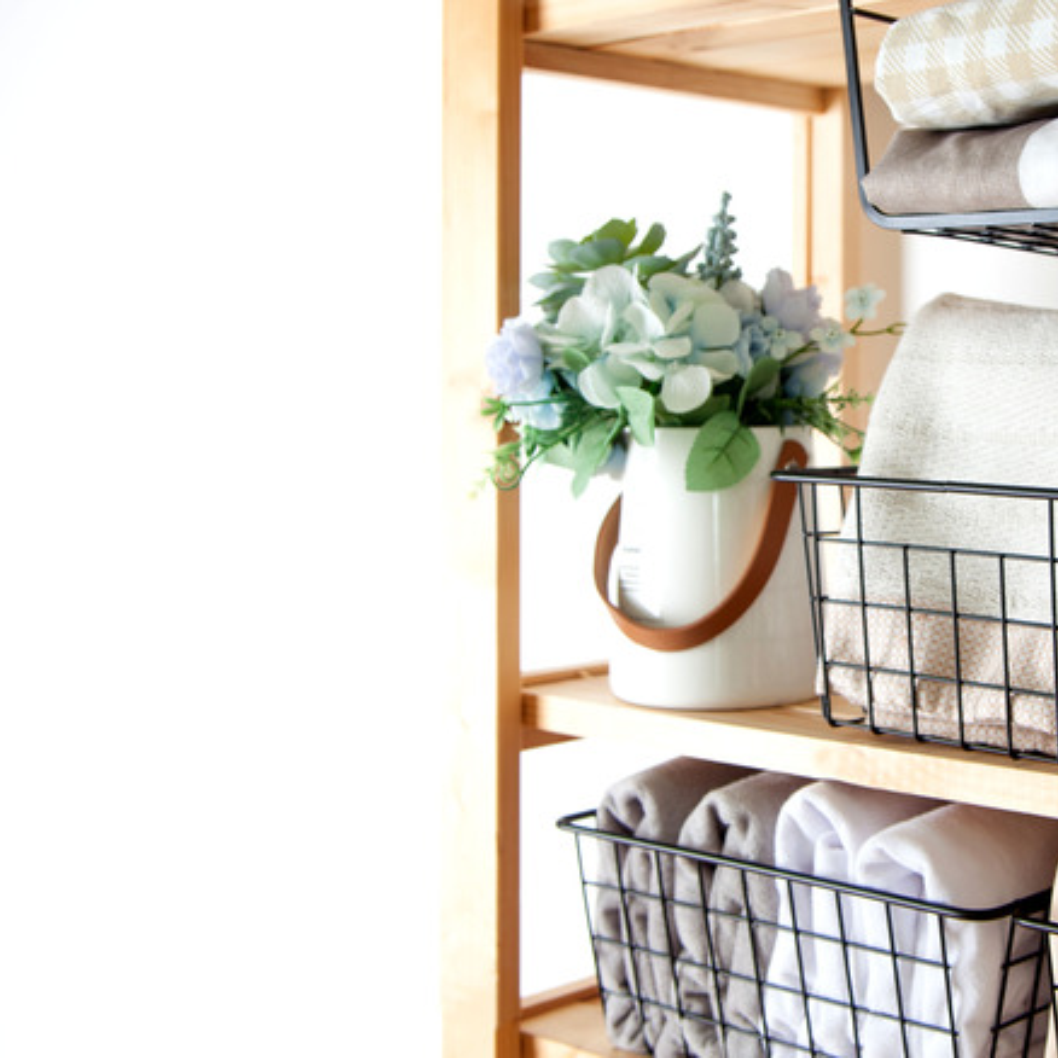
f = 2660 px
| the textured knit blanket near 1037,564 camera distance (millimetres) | 1550 |
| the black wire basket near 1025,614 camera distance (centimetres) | 155 |
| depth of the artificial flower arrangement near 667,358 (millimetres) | 1675 |
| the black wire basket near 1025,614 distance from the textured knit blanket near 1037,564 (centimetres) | 3 |
